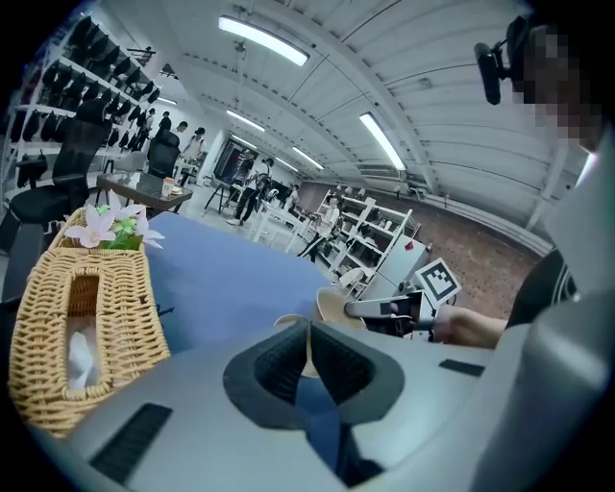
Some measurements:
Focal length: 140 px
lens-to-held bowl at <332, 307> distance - 0.23m.
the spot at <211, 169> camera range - 4.56m.
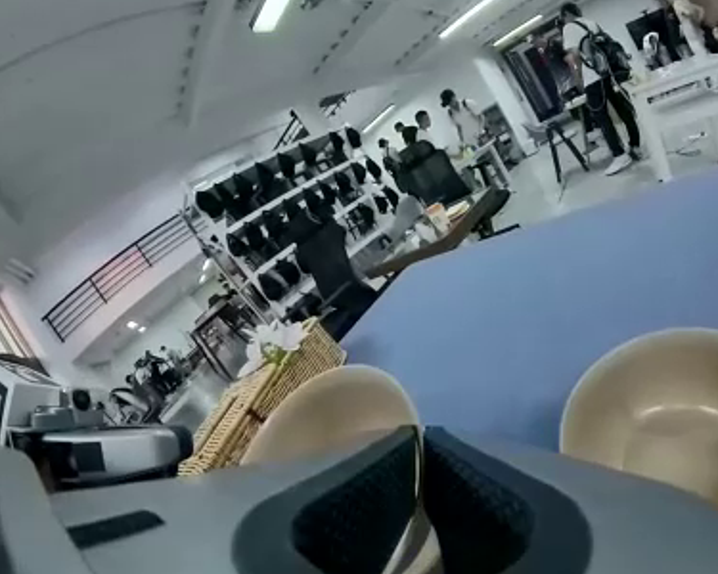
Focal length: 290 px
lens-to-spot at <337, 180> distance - 3.21m.
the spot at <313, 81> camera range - 3.80m.
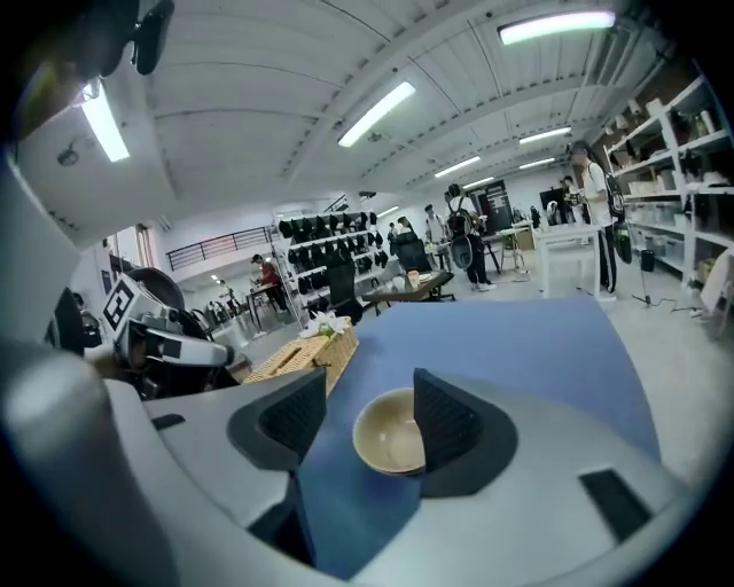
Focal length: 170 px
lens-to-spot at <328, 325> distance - 0.43m.
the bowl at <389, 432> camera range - 0.20m.
